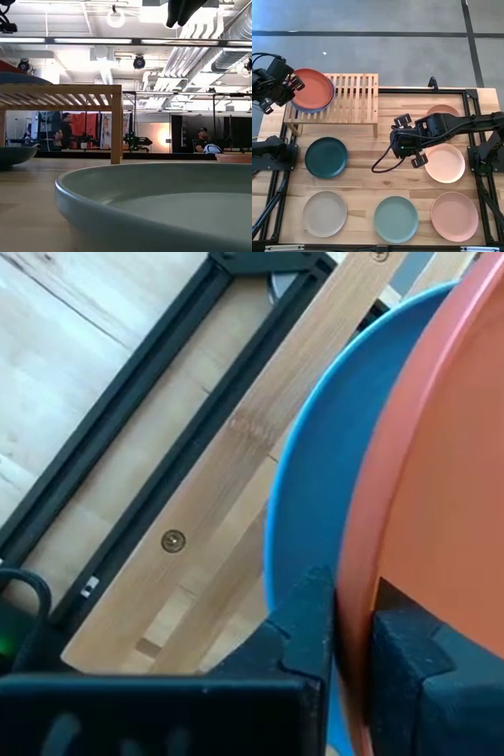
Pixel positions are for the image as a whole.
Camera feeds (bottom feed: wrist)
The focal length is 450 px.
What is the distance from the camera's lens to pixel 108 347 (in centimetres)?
33.1

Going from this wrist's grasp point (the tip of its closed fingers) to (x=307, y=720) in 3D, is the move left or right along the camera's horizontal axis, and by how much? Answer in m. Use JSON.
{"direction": "left", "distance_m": 0.018}

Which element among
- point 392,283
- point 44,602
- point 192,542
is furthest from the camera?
point 44,602

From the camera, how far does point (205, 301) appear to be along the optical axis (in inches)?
13.13

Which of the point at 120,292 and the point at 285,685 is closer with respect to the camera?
the point at 285,685

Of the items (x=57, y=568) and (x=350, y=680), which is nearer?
(x=350, y=680)

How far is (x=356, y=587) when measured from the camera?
8.0 centimetres

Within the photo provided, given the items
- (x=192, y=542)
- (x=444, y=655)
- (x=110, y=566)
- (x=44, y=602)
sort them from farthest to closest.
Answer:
(x=110, y=566)
(x=44, y=602)
(x=192, y=542)
(x=444, y=655)

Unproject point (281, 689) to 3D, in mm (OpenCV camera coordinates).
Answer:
(2, 14, 35)

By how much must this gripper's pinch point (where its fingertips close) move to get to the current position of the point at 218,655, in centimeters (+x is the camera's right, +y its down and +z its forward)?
(-3.5, 3.9, 7.1)

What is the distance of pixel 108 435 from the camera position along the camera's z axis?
32.5 cm

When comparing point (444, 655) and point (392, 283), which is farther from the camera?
point (392, 283)

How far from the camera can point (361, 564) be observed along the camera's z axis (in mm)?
79

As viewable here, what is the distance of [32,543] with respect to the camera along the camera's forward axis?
321 mm

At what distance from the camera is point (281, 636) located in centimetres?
6.9

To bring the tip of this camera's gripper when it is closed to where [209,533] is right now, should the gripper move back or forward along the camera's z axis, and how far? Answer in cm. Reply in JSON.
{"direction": "forward", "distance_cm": 6.8}

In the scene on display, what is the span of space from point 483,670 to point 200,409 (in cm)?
29.8

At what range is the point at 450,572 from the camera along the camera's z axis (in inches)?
4.85

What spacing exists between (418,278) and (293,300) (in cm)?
15.2

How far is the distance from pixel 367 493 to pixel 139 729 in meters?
0.06

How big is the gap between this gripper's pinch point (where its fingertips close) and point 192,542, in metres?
0.08

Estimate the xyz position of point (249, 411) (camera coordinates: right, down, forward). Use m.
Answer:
(0.000, -0.036, 0.177)

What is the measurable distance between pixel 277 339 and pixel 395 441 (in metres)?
0.28

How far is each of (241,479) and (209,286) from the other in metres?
0.22

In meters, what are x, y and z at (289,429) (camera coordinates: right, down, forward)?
(0.015, -0.029, 0.179)

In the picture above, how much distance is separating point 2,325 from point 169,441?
13.2cm

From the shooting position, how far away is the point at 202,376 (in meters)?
0.34
